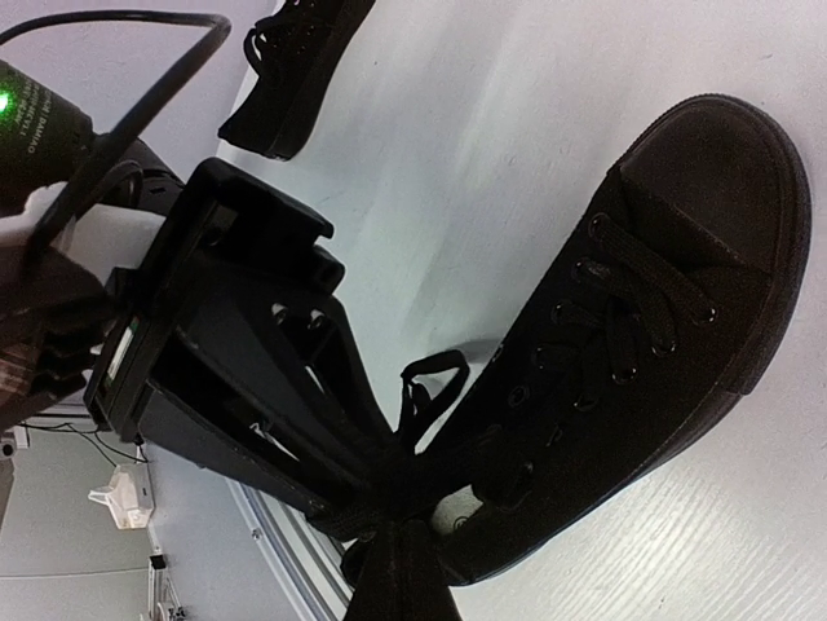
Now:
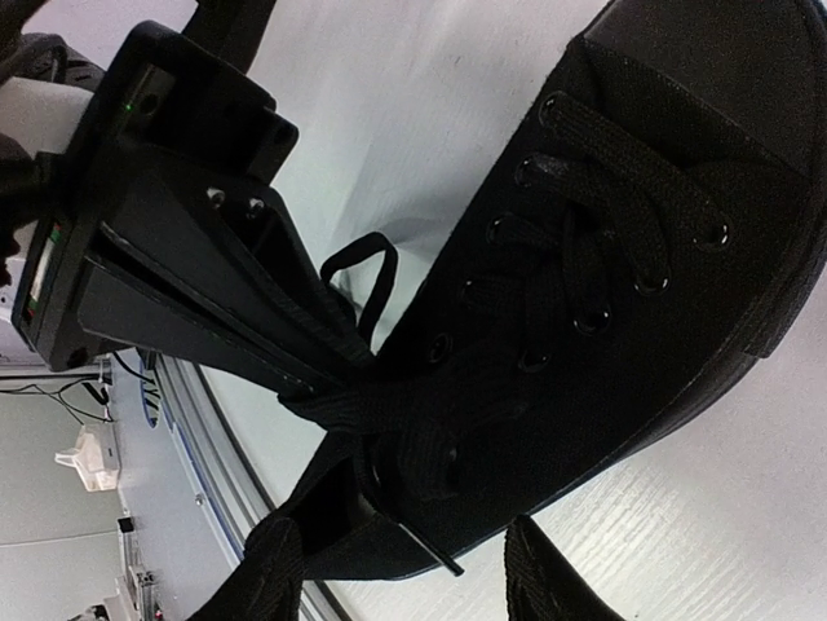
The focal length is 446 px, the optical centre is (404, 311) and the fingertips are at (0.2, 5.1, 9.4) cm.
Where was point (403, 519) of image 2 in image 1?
[481, 527]
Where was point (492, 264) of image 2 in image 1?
[556, 337]
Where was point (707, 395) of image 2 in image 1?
[705, 422]
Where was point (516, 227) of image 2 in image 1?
[573, 312]
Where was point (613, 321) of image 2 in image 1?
[639, 374]
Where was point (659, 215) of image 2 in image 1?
[669, 304]
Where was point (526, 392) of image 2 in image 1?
[579, 426]
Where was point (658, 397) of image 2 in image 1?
[669, 426]
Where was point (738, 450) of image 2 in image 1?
[732, 463]
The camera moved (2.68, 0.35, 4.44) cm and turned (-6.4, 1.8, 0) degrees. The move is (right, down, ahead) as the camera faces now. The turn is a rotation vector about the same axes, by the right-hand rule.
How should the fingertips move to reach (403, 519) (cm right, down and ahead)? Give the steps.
In image 1: (481, 527)
Lens distortion: too large to triangulate
Depth ≈ 11.5 cm
Right of the camera ≈ 0.0 cm
Down from the camera ≈ 5.8 cm
From the fingertips = (right, down, depth) − fingertips = (0.0, 5.8, 11.5) − (0.2, 5.1, 9.4) = (-0.2, 0.7, 2.1) cm
Would closing now pinch that exact spot? no
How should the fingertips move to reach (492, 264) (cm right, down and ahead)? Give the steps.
In image 1: (556, 337)
Lens distortion: too large to triangulate
Depth ≈ 10.3 cm
Right of the camera = (x − centre x) × depth / focal length = (492 − 404) × 10.3 / 446 = 2.0 cm
Down from the camera = (y − centre y) × depth / focal length = (264 − 311) × 10.3 / 446 = -1.1 cm
From the fingertips = (right, down, depth) − fingertips = (2.0, -1.1, 10.3) − (0.2, 5.1, 9.4) = (1.8, -6.2, 0.9) cm
Would closing now pinch that exact spot? no
